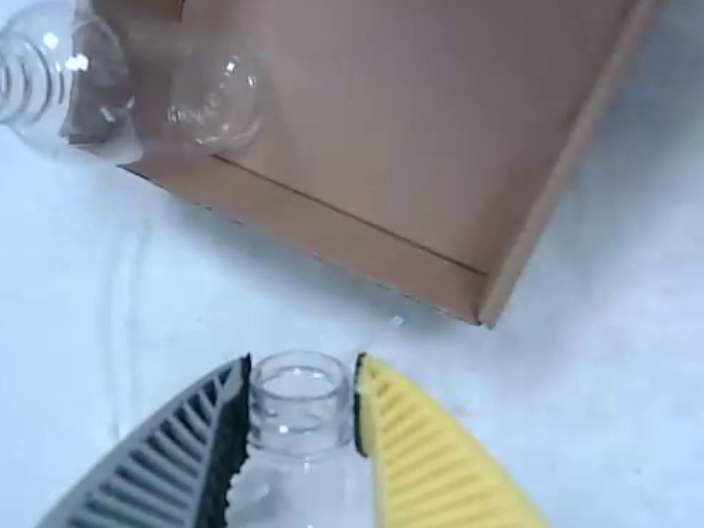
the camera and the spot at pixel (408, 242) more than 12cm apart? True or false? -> true
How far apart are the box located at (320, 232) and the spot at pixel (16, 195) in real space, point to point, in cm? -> ~14.1cm
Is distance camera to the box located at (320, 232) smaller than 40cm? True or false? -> true
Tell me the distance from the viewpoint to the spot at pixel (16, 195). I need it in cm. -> ~25.8cm
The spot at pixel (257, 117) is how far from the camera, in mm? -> ~221mm
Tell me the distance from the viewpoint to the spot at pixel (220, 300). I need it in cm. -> ~24.8cm
